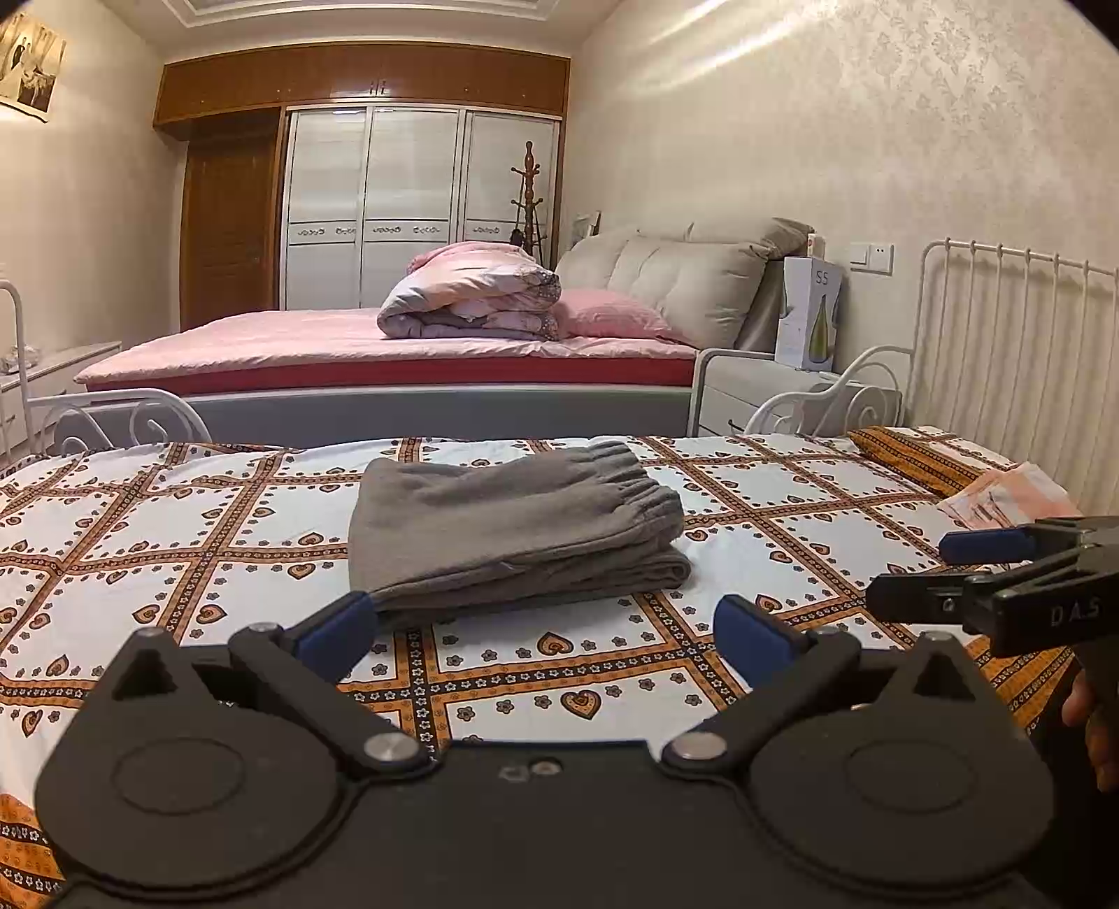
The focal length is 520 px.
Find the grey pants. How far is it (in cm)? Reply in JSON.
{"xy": [515, 521], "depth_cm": 46.8}
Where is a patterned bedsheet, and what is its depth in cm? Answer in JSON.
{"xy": [210, 560], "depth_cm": 42.2}
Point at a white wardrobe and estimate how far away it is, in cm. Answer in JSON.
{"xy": [420, 203], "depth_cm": 355.3}
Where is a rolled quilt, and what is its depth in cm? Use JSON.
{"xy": [476, 294], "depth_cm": 145.0}
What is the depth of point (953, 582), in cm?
14.1
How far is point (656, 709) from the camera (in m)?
0.316
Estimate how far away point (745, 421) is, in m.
1.301
